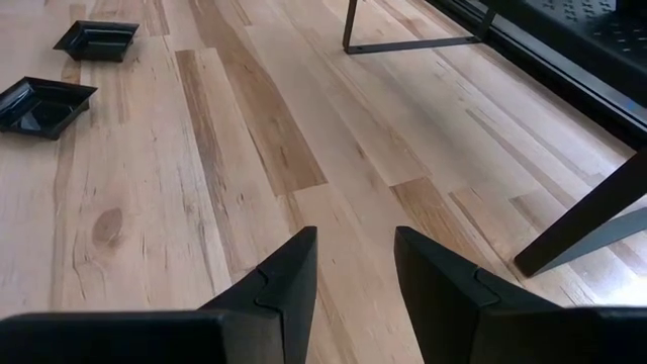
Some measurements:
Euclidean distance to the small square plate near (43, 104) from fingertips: 12 in
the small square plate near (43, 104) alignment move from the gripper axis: 10 in left, 1 in up
